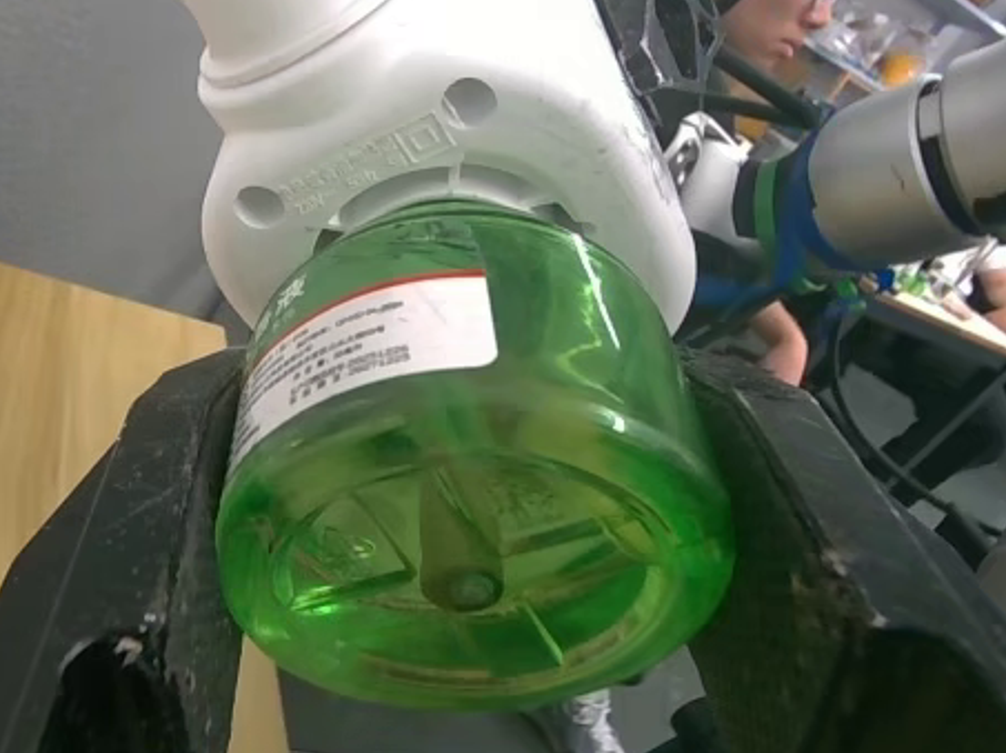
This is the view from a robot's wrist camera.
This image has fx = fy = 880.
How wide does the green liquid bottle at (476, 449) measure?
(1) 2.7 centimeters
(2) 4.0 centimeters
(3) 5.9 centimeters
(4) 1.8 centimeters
(2) 4.0 centimeters
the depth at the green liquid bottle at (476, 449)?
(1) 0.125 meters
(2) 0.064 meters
(2) 0.064 meters
